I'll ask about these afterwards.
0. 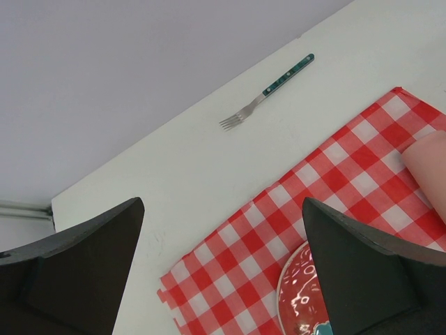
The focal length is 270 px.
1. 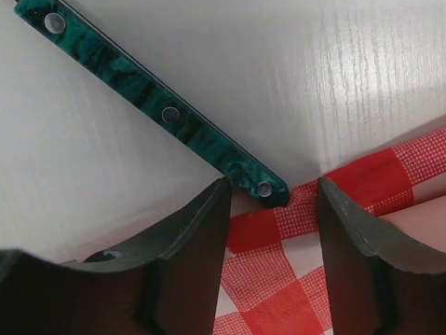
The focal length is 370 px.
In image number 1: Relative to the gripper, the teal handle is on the left.
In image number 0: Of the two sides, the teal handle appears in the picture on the right.
